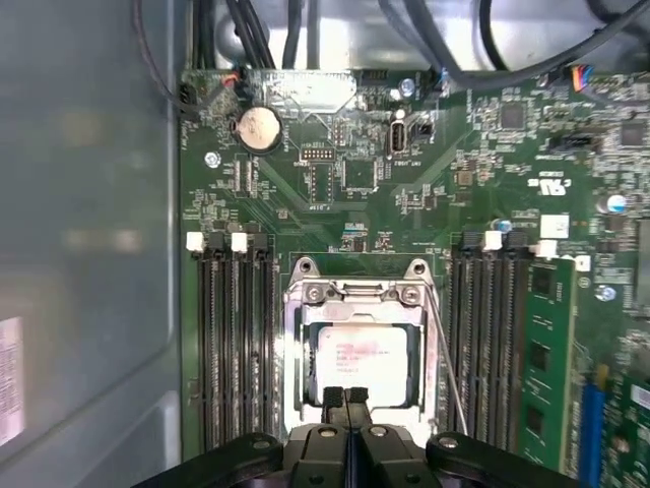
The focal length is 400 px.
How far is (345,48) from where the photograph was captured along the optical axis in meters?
0.208

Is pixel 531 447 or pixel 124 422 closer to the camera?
pixel 124 422

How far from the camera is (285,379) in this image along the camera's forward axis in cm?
20.1

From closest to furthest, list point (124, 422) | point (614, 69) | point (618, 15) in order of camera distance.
point (124, 422)
point (618, 15)
point (614, 69)

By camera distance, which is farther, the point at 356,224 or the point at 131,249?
the point at 356,224

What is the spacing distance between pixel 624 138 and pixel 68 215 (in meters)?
0.238

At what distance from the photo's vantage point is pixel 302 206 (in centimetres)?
19.8

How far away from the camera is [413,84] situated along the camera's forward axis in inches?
7.60

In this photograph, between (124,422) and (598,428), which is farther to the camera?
(598,428)

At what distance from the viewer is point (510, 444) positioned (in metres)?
0.198

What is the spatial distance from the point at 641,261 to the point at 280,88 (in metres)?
0.194

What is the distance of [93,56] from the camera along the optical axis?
0.427 feet

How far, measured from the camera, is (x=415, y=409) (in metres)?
0.196

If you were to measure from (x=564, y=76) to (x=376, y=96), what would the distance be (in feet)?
0.284

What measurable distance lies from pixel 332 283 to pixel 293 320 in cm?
2.7

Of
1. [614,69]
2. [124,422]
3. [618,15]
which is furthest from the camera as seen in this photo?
[614,69]

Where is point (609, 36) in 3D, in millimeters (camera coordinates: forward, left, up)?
(176, -126, 93)

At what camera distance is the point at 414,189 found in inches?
7.75

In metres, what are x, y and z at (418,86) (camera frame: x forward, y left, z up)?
(0.194, -0.047, 0.078)

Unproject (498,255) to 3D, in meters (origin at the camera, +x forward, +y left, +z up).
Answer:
(0.192, -0.084, -0.003)

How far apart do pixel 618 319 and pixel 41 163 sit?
0.811 feet

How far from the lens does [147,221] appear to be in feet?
0.562

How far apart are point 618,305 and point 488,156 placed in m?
0.098
